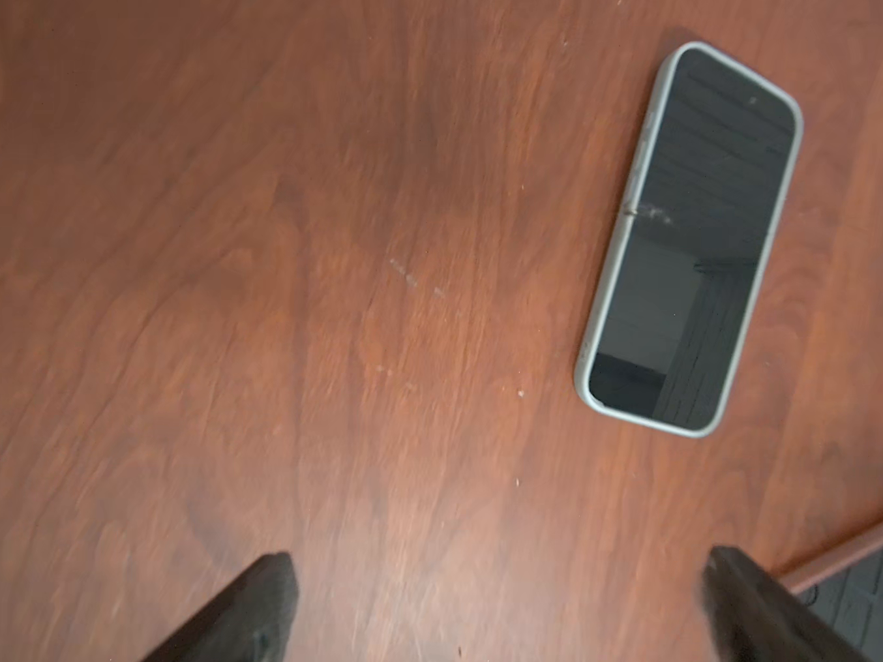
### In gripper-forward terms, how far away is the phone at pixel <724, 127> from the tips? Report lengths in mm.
Around 148 mm to go.

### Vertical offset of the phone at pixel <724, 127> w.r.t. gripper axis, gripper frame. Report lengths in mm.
Offset is 69 mm up.

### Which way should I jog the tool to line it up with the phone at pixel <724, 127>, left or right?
Right.

